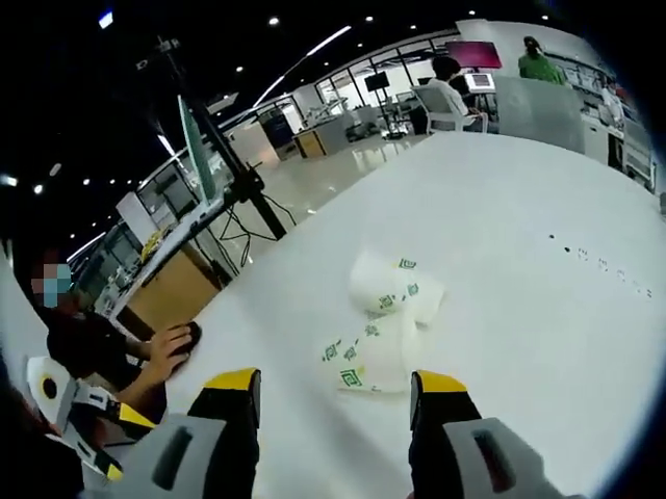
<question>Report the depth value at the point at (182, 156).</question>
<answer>It's 4.30 m away.</answer>
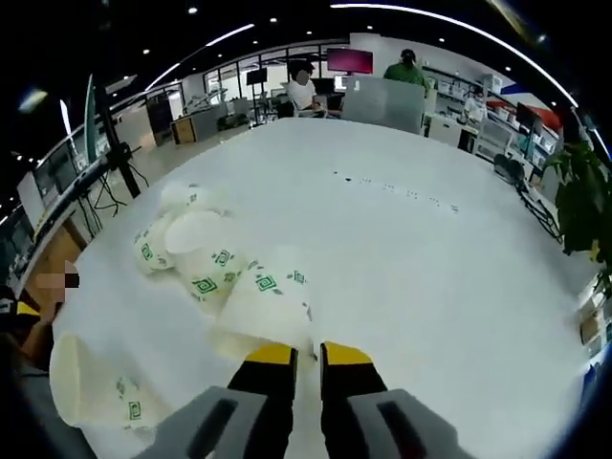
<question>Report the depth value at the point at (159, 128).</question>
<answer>It's 3.98 m away.</answer>
